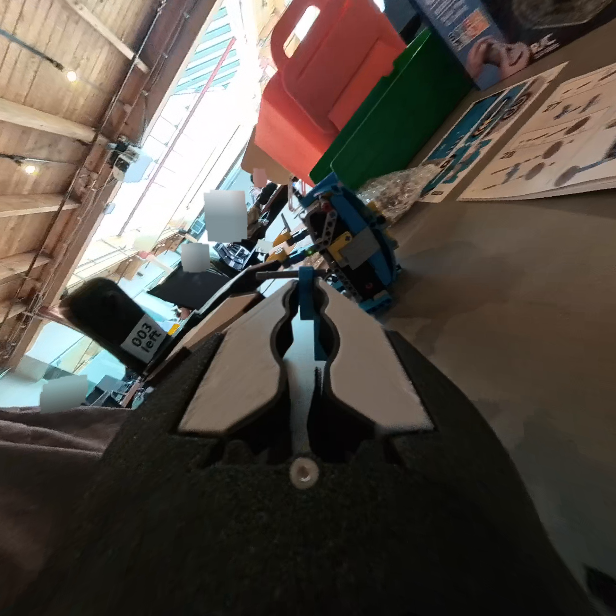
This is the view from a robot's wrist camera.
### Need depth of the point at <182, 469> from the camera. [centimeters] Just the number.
5.6

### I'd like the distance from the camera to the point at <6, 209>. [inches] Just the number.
129.1

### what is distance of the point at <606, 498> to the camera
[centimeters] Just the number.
9.4

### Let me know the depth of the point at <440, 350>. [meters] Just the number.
0.184

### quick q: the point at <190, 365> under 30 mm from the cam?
No.

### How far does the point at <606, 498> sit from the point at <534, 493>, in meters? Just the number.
0.022

